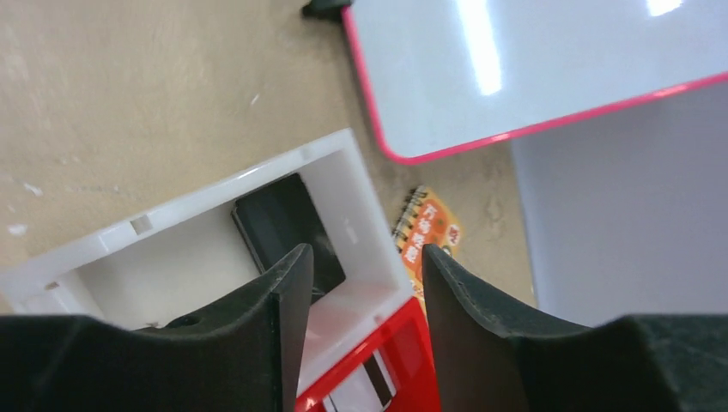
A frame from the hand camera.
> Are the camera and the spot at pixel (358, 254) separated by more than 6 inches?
Yes
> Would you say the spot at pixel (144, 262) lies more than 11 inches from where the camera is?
No
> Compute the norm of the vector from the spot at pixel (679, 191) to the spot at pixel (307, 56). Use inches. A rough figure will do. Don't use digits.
Sixteen inches
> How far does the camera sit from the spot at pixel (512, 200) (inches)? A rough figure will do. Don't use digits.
Eighteen inches
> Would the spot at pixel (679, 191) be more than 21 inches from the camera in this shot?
No
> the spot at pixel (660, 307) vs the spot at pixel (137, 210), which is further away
The spot at pixel (660, 307)
